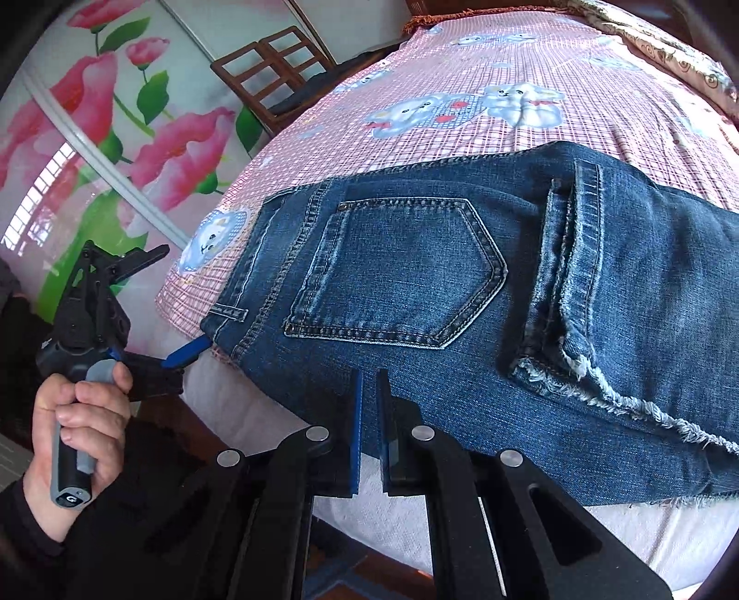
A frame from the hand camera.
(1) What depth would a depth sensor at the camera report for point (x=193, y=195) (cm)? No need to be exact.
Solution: 109 cm
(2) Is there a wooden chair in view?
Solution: yes
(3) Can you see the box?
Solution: no
